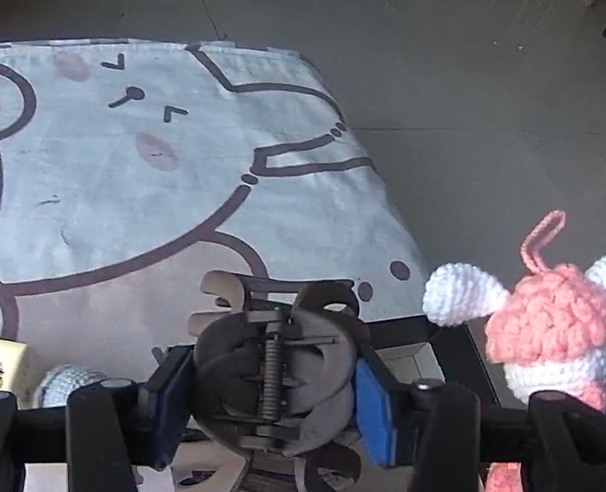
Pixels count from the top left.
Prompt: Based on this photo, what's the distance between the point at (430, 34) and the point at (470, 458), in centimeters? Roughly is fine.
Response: roughly 116 cm

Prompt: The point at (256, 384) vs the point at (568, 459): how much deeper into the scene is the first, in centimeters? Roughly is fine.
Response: That's about 6 cm.

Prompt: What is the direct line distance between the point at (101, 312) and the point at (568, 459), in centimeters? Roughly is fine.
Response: 33 cm or so.

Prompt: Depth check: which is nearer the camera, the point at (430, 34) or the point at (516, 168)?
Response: The point at (516, 168), I think.

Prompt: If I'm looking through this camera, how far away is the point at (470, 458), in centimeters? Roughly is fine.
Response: Close to 8 cm.

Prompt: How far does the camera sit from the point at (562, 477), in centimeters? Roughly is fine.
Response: 7 cm, roughly.

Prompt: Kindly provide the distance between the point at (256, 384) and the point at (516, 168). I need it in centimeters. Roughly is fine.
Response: It comes to 87 cm.

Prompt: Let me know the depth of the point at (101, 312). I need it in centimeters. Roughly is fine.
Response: 35 cm.

